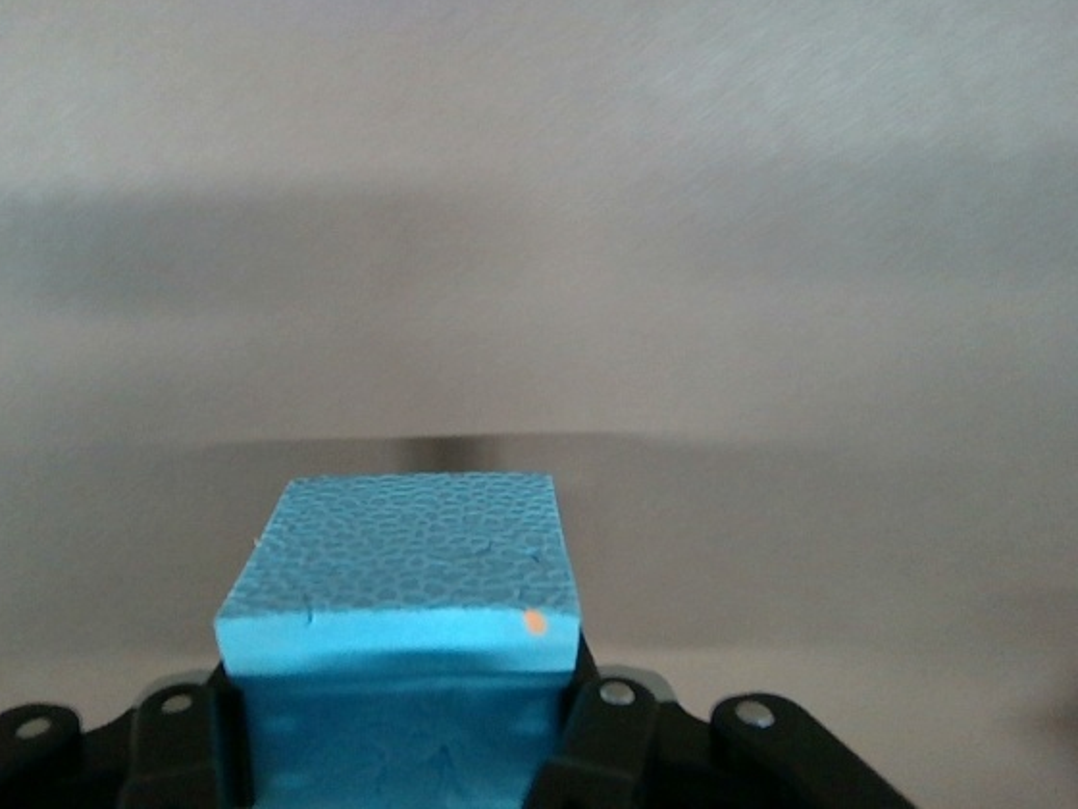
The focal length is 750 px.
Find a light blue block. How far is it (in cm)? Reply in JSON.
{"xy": [399, 621], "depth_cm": 11.4}
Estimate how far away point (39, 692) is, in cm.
23.2
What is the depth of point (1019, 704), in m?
0.221
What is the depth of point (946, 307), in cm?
19.3
